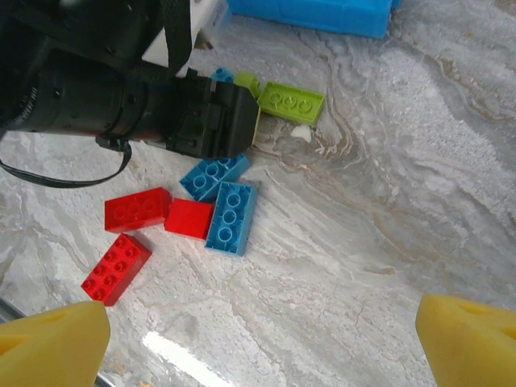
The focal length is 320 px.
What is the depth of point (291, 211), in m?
0.295
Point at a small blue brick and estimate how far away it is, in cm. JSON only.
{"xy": [228, 234], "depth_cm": 28.6}
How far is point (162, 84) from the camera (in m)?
0.217
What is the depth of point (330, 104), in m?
0.319
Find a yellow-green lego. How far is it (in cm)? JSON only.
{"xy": [289, 102], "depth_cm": 32.0}
